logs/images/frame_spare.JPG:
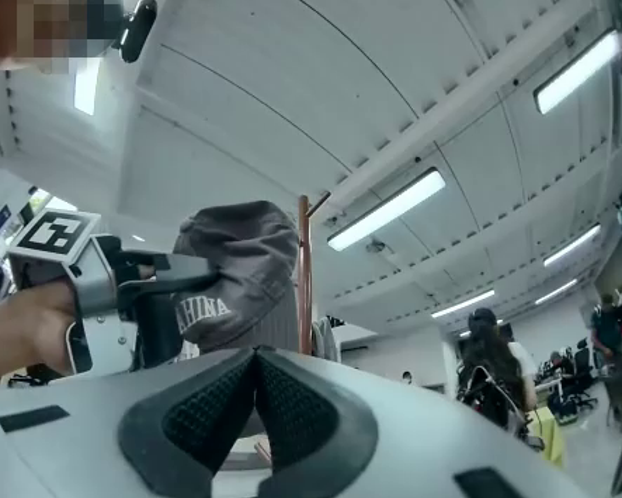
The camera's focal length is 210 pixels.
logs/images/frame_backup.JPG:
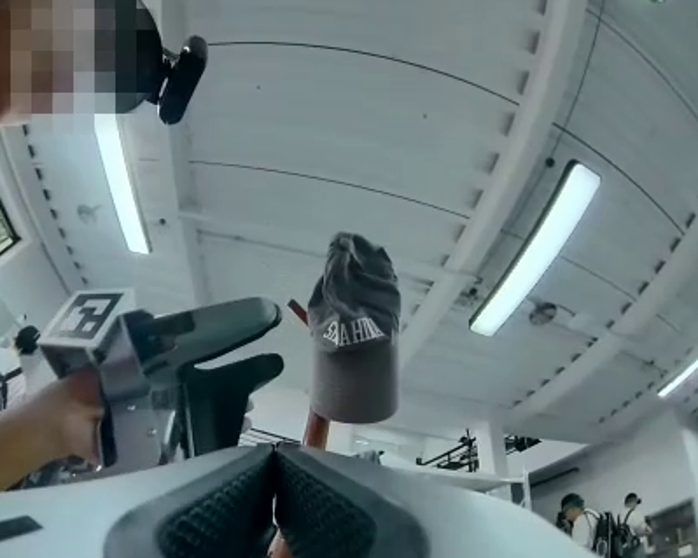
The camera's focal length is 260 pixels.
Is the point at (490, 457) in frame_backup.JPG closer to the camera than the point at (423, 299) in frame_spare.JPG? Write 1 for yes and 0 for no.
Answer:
1
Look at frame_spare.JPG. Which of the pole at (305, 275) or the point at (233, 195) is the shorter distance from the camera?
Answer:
pole at (305, 275)
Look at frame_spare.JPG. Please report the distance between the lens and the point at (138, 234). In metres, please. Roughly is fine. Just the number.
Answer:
2.3
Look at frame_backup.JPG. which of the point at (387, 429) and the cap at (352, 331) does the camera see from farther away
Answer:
point at (387, 429)
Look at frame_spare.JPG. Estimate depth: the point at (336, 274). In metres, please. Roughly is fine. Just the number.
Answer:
3.4
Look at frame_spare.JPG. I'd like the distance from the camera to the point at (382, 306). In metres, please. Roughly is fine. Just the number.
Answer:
4.2
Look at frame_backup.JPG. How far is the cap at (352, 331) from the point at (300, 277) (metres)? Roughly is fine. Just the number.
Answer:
1.8
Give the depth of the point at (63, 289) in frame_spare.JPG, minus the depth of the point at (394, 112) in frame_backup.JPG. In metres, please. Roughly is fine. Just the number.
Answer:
-1.3
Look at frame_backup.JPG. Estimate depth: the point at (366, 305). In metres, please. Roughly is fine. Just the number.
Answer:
0.3
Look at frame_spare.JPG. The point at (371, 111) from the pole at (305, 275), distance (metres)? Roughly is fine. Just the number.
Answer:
1.6
